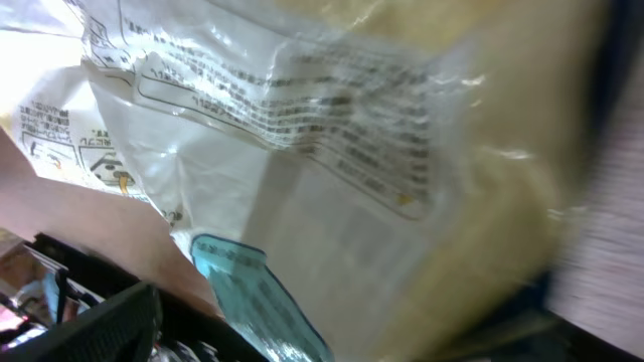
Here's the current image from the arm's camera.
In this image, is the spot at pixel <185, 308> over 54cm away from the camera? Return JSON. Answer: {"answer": false}
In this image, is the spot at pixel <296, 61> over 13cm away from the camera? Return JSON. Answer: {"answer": false}
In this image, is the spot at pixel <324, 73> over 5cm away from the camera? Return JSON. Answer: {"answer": true}
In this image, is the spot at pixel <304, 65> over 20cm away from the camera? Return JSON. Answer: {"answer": false}
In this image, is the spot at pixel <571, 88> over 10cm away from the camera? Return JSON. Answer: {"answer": false}
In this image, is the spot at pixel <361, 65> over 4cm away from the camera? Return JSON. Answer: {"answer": true}
